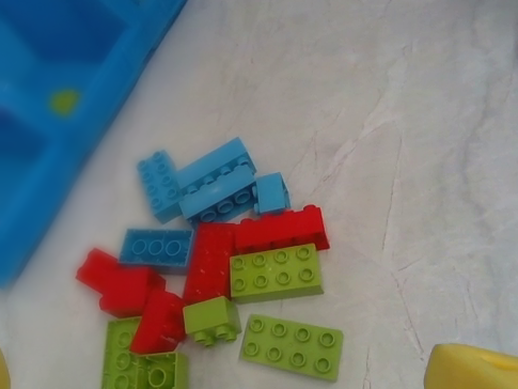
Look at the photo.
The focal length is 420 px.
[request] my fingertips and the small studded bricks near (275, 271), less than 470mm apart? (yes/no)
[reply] Yes
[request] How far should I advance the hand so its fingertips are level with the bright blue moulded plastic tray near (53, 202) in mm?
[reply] 303mm
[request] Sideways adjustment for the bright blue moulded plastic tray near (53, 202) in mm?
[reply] Left: 155mm
